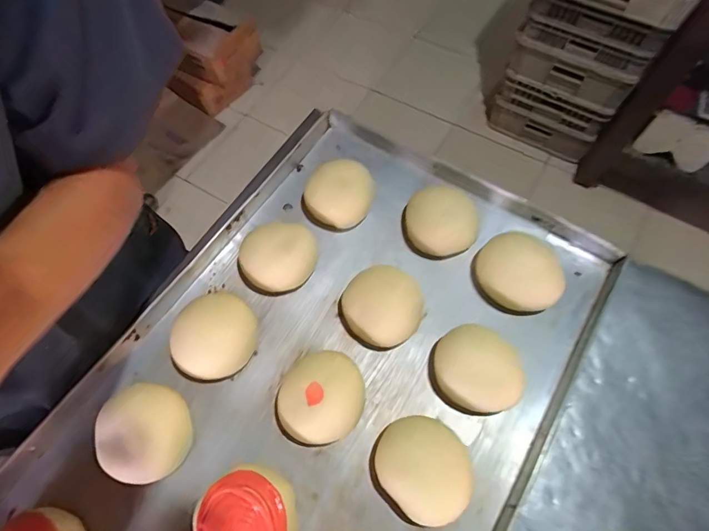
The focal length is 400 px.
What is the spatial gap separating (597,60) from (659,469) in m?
1.263

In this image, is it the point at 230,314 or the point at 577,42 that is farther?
the point at 577,42

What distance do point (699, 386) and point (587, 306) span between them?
0.139m

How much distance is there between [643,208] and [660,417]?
1.300 metres

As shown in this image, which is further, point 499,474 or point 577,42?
point 577,42

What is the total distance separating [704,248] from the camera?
1.408 meters

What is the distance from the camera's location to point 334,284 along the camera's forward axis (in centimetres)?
50.5

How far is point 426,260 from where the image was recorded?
20.31 inches

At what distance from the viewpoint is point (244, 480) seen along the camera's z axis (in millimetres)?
375

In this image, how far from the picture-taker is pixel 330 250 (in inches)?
20.94

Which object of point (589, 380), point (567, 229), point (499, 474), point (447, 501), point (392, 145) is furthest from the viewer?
point (392, 145)

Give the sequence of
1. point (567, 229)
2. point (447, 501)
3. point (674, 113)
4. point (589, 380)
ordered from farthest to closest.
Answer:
point (674, 113) → point (567, 229) → point (589, 380) → point (447, 501)

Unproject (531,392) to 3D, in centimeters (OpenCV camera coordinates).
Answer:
(19.5, 14.0, 44.4)

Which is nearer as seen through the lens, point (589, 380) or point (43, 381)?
point (43, 381)

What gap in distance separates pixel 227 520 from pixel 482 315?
1.117ft

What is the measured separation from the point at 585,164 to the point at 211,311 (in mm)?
1483

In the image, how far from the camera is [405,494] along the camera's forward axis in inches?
15.01

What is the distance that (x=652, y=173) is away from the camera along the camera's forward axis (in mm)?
1349

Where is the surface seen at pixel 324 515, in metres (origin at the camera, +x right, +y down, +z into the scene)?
(-0.030, 0.249, 0.403)

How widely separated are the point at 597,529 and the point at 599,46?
1328 mm

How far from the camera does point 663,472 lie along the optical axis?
1.359ft

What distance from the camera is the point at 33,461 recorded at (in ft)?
1.398

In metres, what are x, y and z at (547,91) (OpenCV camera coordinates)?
(0.668, -0.602, 1.395)
